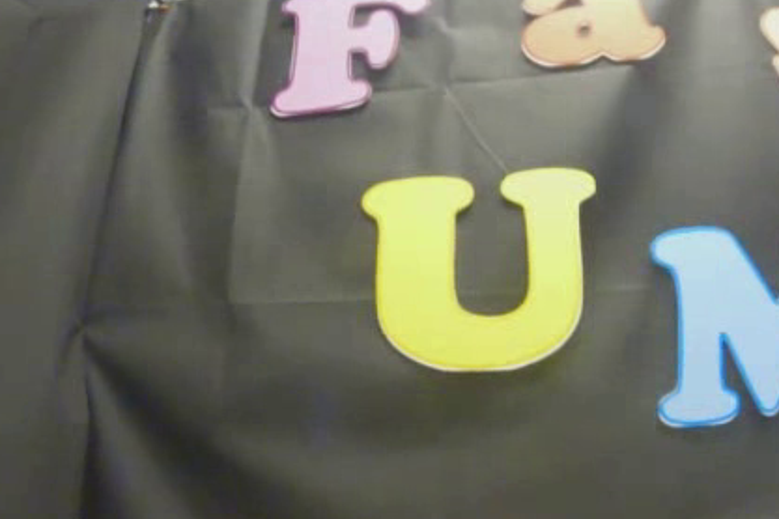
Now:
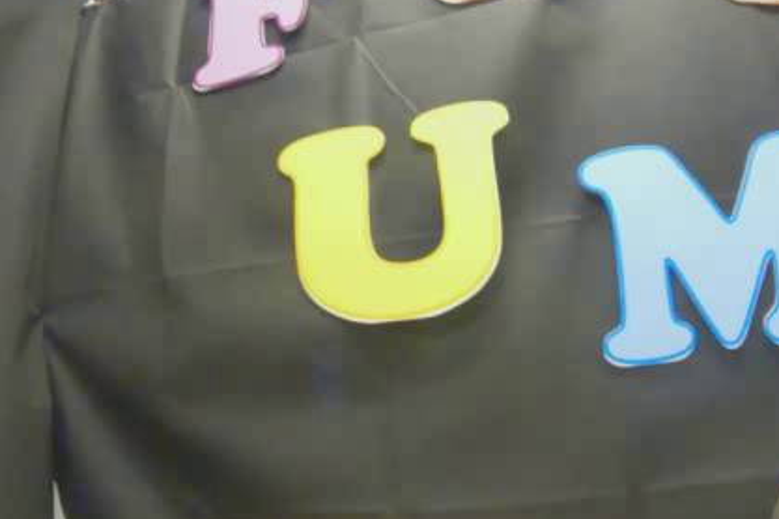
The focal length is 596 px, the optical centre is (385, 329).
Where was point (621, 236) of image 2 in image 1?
[684, 309]
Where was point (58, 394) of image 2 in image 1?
[95, 410]
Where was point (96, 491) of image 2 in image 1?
[126, 514]
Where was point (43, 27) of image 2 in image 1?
[108, 22]
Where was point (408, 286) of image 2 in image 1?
[488, 339]
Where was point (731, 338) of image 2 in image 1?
[769, 406]
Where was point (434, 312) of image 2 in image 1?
[511, 366]
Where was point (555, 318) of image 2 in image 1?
[617, 378]
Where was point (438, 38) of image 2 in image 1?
[527, 98]
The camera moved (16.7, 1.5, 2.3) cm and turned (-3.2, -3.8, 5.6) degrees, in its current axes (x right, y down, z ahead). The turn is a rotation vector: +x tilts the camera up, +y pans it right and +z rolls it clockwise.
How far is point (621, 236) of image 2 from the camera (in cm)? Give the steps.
Same point in image 1: (684, 309)
Lens distortion: too large to triangulate
Depth by eye ≈ 71.3 cm
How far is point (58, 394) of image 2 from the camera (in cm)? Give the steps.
Same point in image 1: (95, 410)
Lens distortion: too large to triangulate
Depth by eye ≈ 97.7 cm
